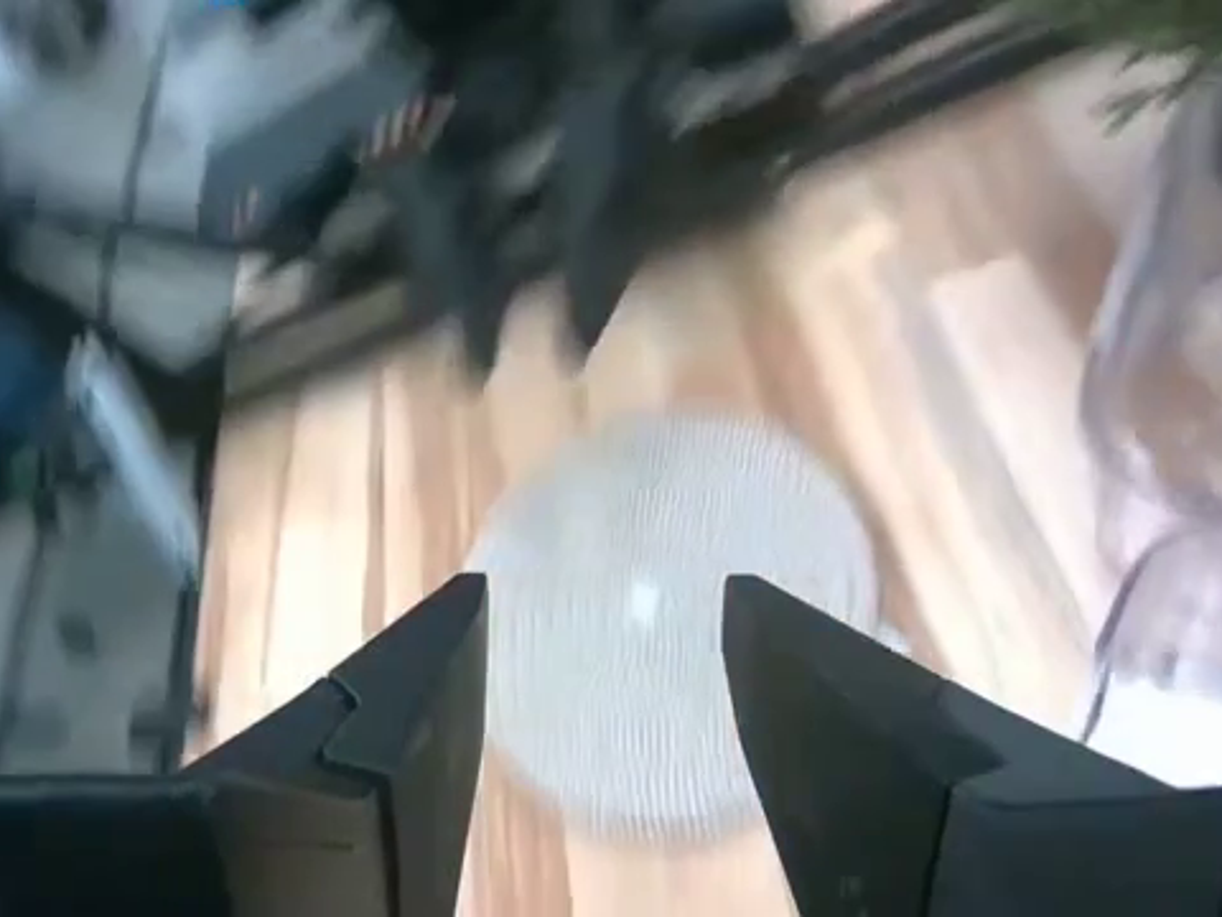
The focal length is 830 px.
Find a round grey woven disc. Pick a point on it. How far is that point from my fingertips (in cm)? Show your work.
Where the fingertips would meet: pixel (607, 605), depth: about 10.9 cm
Round grey woven disc: pixel (681, 500), depth: about 39.4 cm
Ahead = object depth - fingertip depth = 39.4 - 10.9 = 28.5 cm
Right of the fingertips: about 6.3 cm
Down from the fingertips: about -0.1 cm
Straight-line distance = sqrt(ahead^2 + right^2 + down^2) = sqrt(28.5^2 + 6.3^2 + (-0.1)^2) = 29.2 cm
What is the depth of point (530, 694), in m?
0.382
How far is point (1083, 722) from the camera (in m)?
0.288
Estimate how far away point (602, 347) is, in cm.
47.0
